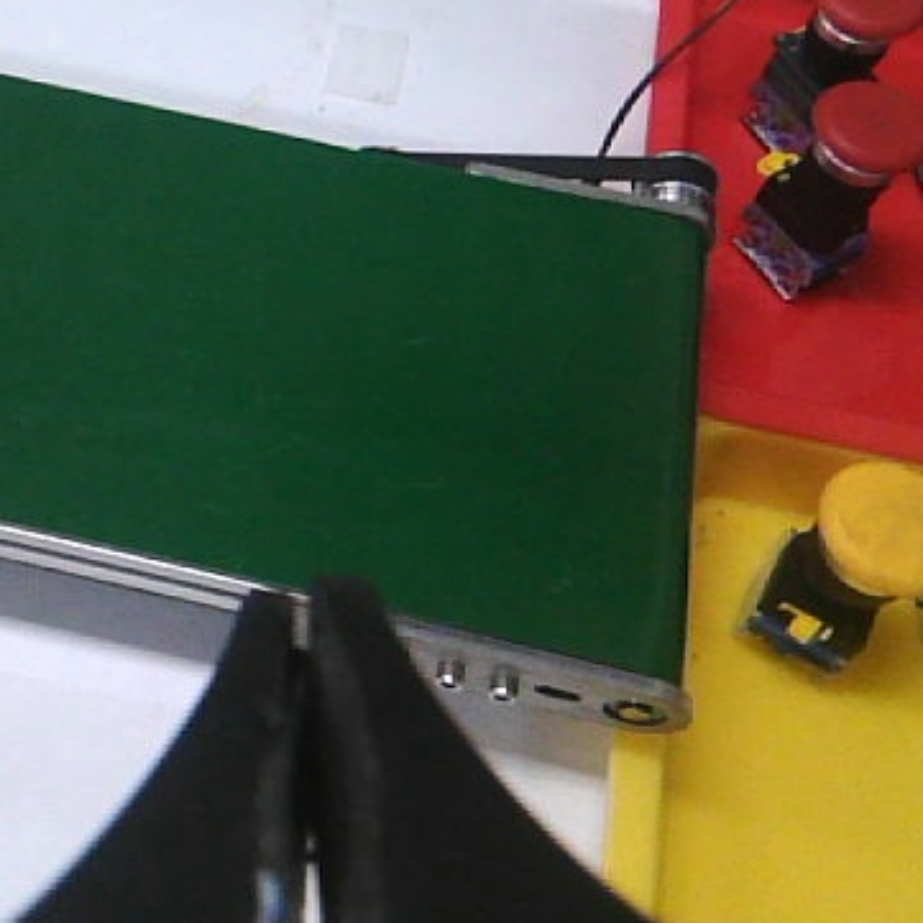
the yellow tray @ x=873, y=824 alignment move from the gripper's centerline:
160 millimetres right, 186 millimetres down.
the yellow tray @ x=873, y=824 z-depth:
364 millimetres.
jaw tip to the red tray @ x=832, y=364 distance:
378 millimetres.
lateral correction for the yellow button @ x=896, y=535:
Right.
forward fingertip travel left to the yellow button @ x=896, y=535:
193 millimetres.
